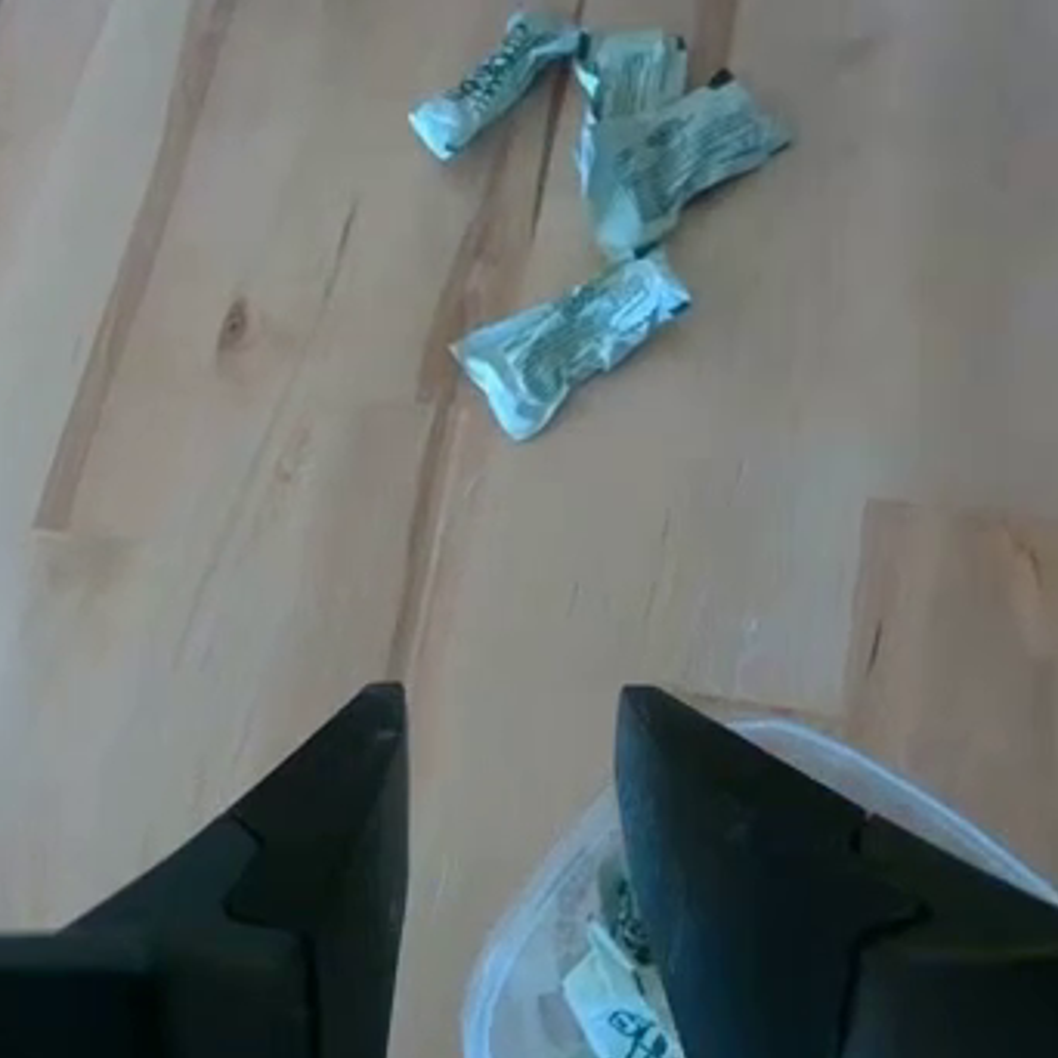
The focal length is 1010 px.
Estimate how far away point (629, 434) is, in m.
0.238
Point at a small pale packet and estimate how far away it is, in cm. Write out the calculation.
Pixel: (527, 357)
Opposite edges: (486, 394), (669, 272)
Size in the image = √((669 − 486)² + (394 − 272)²) = 220 px
Real size ≈ 5.2 cm
Distance = focal length × real size ÷ size in the image = 1010 × 5.2 ÷ 220 = 23.9 cm
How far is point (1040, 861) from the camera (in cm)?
18.5
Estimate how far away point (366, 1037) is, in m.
0.079
